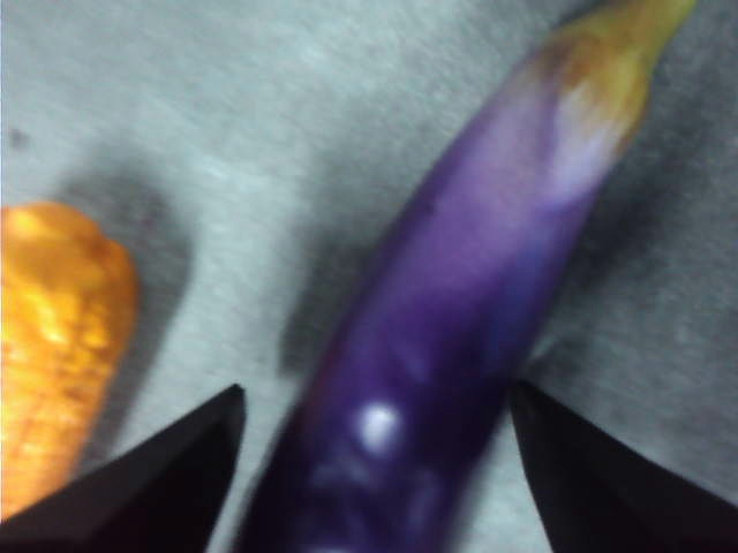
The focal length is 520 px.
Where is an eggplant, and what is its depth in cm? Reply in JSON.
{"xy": [461, 323], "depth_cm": 9.0}
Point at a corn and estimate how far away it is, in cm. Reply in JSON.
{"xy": [52, 346], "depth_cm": 12.0}
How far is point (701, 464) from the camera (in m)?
0.121
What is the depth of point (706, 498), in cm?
7.3
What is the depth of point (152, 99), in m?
0.137
